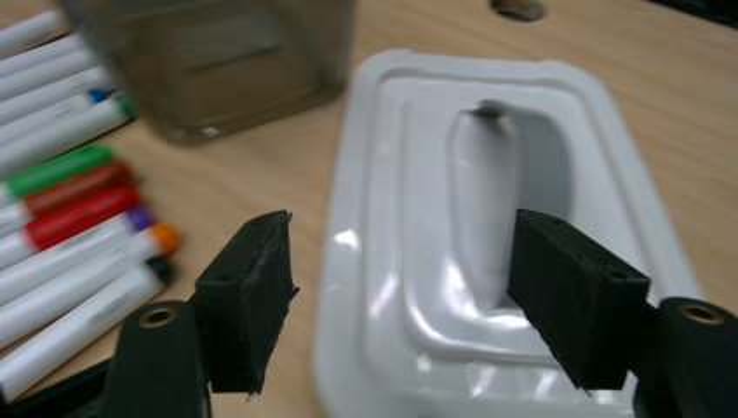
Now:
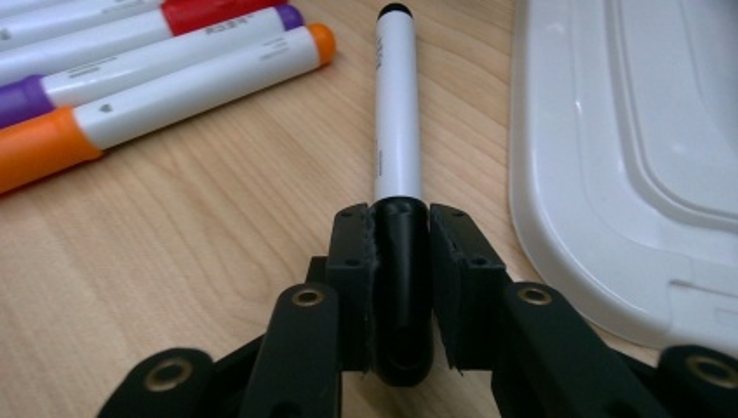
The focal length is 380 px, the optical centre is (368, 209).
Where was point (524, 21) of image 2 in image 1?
[334, 192]
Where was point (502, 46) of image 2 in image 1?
[321, 211]
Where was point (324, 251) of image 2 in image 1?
out of view
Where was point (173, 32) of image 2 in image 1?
[35, 247]
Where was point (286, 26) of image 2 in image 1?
[134, 230]
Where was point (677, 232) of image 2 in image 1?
[436, 370]
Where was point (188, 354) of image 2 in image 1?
on the gripper
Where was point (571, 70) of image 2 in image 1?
[363, 237]
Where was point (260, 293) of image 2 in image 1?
out of view
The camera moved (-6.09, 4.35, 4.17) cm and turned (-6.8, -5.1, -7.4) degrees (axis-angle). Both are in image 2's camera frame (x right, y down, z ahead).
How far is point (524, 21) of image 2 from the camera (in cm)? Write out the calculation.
Match in image 1: (334, 192)
Lens distortion: small
With the camera's turn undone = (334, 192) rotated by (6.8, 5.1, 7.4) degrees = (373, 144)
Shift in x = 373 - 524 = -151 px
Pixels from centre = 373 - 368 = 5 px
Depth = (focal length * move right - pixels from centre * move ahead) / shift = (380 * (-6.09) - 5 * 4.17) / (-151) = (-2314.2 - 20.85) / (-151) = -2335.05 / (-151) = 15.5 cm
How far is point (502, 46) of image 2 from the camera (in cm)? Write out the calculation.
Match in image 1: (321, 211)
Lens distortion: small
With the camera's turn undone = (321, 211) rotated by (6.8, 5.1, 7.4) degrees = (358, 162)
Shift in x = 358 - 502 = -144 px
Pixels from centre = 358 - 368 = -10 px
Depth = (focal length * move right - pixels from centre * move ahead) / shift = (380 * (-6.09) - (-10) * 4.17) / (-144) = (-2314.2 - (-41.7)) / (-144) = -2272.5 / (-144) = 15.8 cm
